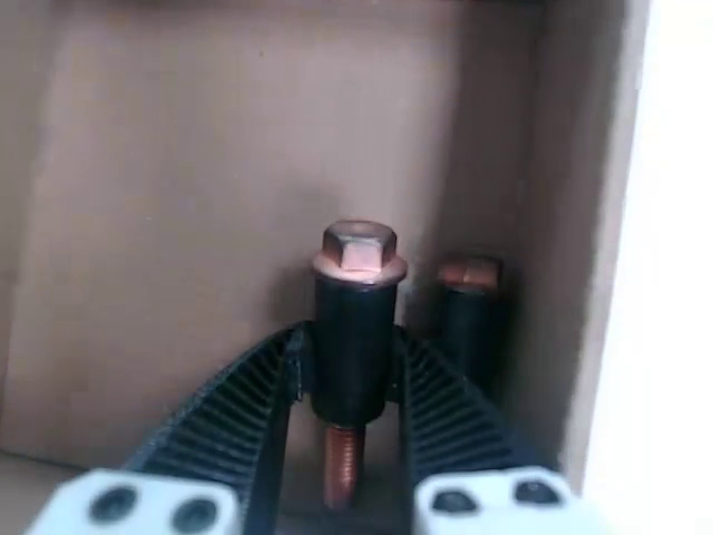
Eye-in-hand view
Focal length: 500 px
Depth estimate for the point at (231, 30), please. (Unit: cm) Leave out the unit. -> 14.7
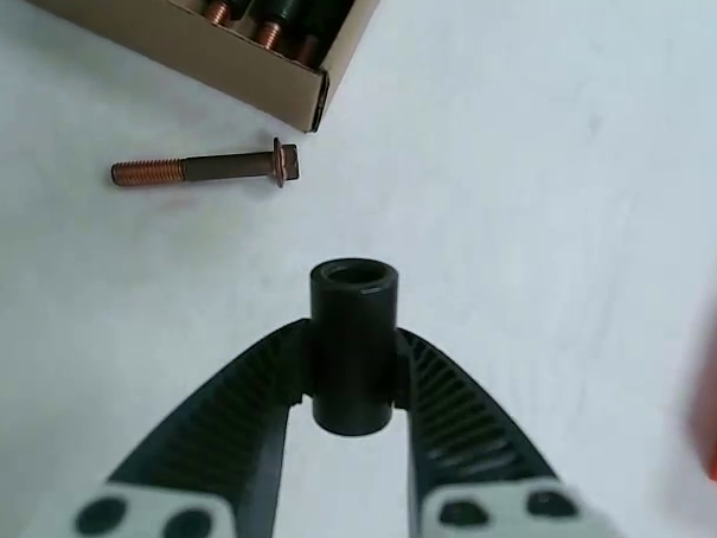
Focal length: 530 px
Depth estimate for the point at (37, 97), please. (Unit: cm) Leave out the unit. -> 22.4
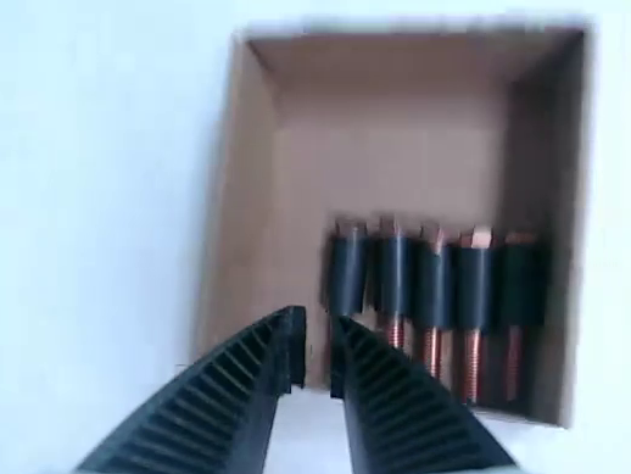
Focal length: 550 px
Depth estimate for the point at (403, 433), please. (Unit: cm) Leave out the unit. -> 9.3
